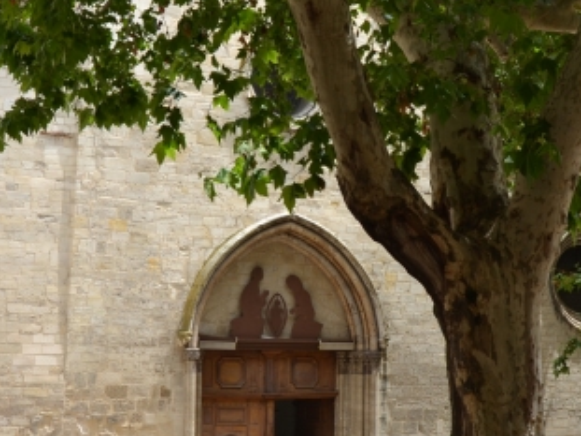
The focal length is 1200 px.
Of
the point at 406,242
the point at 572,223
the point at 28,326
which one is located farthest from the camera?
the point at 28,326

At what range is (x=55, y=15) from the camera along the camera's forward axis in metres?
7.13

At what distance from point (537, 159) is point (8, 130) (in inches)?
138

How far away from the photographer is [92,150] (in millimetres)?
16065

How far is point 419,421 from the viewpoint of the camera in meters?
17.7

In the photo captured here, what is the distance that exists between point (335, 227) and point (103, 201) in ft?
11.4

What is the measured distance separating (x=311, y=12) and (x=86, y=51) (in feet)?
5.69

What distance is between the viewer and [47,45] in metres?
7.45

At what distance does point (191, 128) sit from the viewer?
55.3 feet

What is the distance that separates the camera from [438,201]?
705 centimetres

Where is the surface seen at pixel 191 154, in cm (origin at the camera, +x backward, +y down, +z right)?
(-1675, -88, -138)

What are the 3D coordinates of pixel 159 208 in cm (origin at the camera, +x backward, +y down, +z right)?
(-1642, -12, -178)

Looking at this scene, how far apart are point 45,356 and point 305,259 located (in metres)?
4.18

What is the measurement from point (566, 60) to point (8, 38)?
12.0ft

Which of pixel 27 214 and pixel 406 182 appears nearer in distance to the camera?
pixel 406 182

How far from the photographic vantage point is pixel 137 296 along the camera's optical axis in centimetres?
1614

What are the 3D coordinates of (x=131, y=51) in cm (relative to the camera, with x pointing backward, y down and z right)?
(-867, -119, -114)

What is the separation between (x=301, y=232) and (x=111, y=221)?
2.84 meters

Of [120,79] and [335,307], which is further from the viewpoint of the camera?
[335,307]

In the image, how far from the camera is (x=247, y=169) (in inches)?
338

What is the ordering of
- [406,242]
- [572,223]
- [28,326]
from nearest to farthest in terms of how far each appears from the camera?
1. [406,242]
2. [572,223]
3. [28,326]

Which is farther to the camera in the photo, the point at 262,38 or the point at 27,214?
the point at 27,214

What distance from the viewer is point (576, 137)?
6.47 meters
